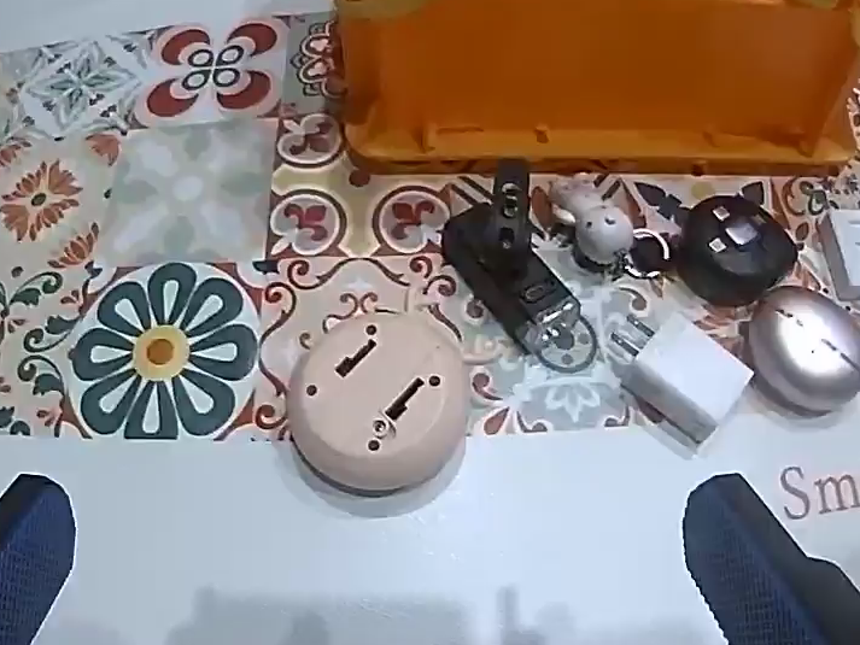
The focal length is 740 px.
For the pink round gadget, the width is 3 inches.
The pink round gadget lies at roughly 11 inches from the camera.
